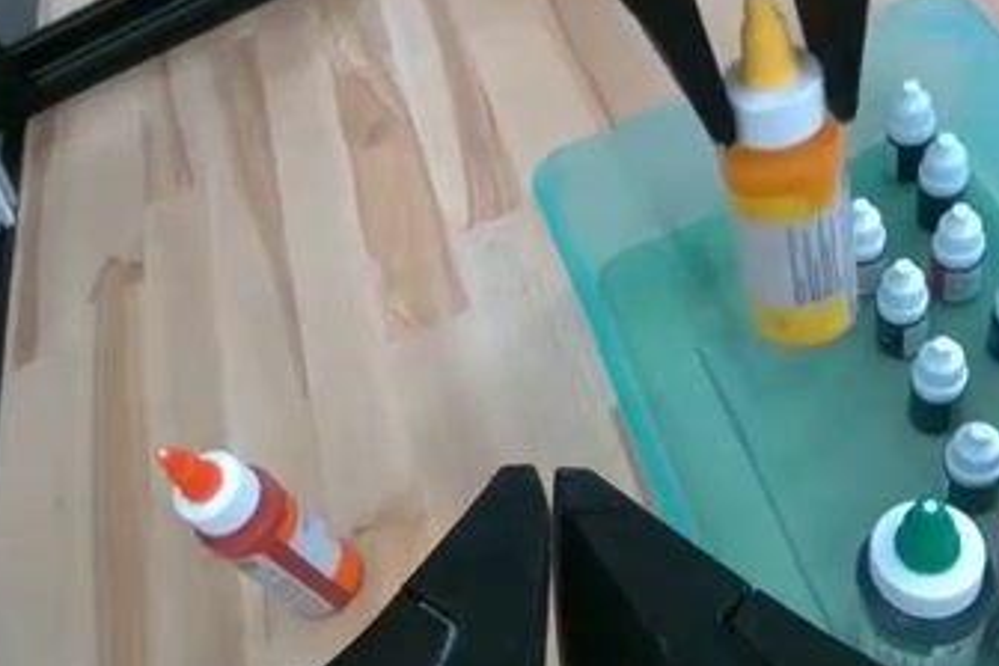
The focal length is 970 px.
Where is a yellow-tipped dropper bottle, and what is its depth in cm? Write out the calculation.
Location: (783, 165)
Opposite edges: (723, 171), (842, 159)
Size in pixels = sqrt((842 - 723)^2 + (171 - 159)^2) = 120 px
Physical size: about 3.2 cm
Depth = focal length * physical size / size in pixels = 970 * 3.2 / 120 = 25.9 cm
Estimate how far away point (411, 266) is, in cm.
49.5
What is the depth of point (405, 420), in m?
0.444
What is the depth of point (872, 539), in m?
0.254
